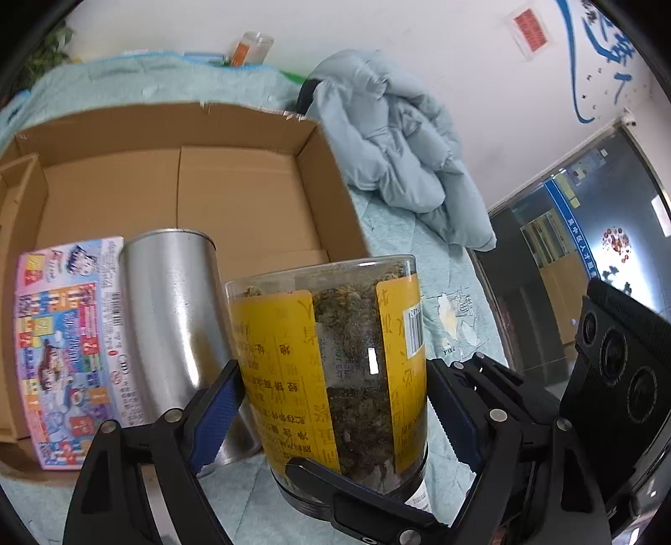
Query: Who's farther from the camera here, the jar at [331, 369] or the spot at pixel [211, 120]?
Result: the spot at pixel [211, 120]
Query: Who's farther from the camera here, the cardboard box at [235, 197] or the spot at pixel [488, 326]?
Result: the spot at pixel [488, 326]
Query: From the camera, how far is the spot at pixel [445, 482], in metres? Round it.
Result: 0.31 metres
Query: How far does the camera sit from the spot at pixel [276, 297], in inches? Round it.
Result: 3 inches
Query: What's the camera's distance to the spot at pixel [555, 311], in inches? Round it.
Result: 65 inches
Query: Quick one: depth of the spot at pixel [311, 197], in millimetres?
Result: 353 millimetres
